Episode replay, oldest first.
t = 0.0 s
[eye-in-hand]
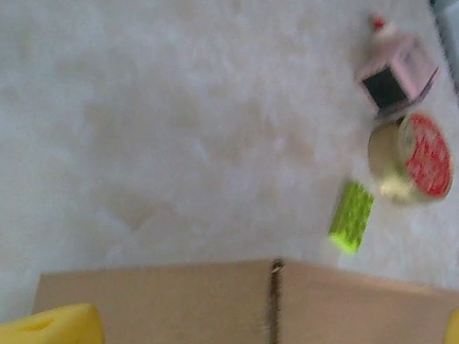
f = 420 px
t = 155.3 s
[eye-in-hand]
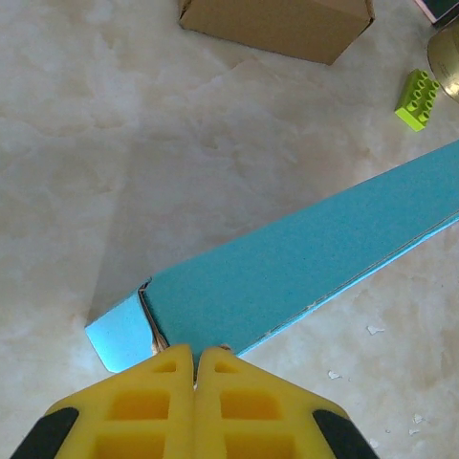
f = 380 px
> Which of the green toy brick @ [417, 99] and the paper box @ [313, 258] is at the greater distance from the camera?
the green toy brick
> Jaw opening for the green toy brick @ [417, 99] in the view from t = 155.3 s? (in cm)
3.4 centimetres
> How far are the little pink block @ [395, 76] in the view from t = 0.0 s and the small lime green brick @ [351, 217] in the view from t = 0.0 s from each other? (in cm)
15.0 centimetres
